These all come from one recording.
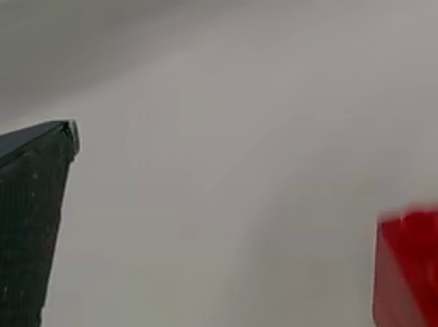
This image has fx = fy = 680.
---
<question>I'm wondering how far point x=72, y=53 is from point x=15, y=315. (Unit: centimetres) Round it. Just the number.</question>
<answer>24</answer>
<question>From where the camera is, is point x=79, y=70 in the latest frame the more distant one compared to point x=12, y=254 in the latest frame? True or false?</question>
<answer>True.</answer>
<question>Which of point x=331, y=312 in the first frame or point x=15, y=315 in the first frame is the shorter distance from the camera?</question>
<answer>point x=15, y=315 in the first frame</answer>
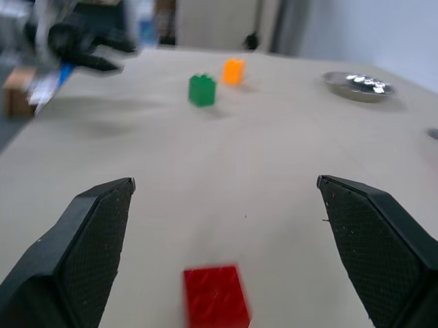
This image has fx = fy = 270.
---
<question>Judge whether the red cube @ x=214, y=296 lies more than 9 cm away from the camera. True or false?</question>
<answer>True.</answer>
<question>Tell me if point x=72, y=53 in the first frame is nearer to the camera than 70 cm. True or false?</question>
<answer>True.</answer>
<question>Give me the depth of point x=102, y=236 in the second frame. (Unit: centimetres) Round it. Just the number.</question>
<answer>7</answer>
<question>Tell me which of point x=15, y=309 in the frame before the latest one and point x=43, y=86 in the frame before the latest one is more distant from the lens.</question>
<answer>point x=43, y=86 in the frame before the latest one</answer>
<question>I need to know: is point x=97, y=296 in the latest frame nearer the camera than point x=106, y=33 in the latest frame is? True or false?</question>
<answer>True.</answer>
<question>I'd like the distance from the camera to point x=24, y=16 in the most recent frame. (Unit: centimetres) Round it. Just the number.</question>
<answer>31</answer>
